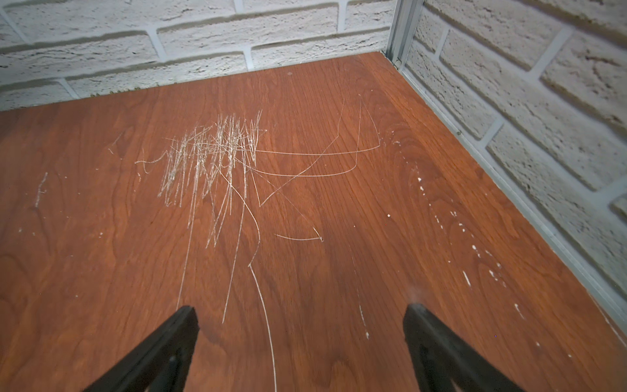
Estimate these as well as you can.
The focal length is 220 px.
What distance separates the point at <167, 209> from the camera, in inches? Around 9.5 in.
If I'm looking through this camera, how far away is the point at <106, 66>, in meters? Around 0.362 m.
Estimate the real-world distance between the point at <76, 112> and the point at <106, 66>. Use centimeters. Around 8.7 cm.
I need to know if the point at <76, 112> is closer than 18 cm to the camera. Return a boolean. False
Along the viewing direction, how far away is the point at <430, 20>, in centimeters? Around 33.1 cm.
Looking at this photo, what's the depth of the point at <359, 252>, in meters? Around 0.208 m.
